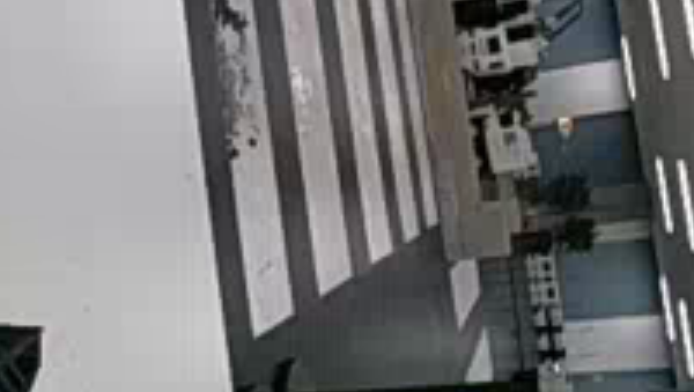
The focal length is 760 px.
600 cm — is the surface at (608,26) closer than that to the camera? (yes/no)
No.
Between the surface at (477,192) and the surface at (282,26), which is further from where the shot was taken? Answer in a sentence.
In terms of distance to the camera, between the surface at (282,26) and the surface at (477,192) the larger belongs to the surface at (477,192).
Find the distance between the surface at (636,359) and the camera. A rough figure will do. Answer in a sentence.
From the lens, the surface at (636,359) is about 1476 cm away.
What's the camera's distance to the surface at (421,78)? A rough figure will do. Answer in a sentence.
From the viewpoint of this photo, the surface at (421,78) is 676 cm away.
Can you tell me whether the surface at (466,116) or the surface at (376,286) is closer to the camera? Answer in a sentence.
Between the surface at (466,116) and the surface at (376,286), the one that comes first in depth is the surface at (376,286).
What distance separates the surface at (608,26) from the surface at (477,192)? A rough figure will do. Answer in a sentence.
The actual distance between the surface at (608,26) and the surface at (477,192) is close to 817 cm.
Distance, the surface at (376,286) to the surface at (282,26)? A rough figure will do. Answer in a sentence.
Measured point to point, the surface at (376,286) and the surface at (282,26) are 167 cm apart.
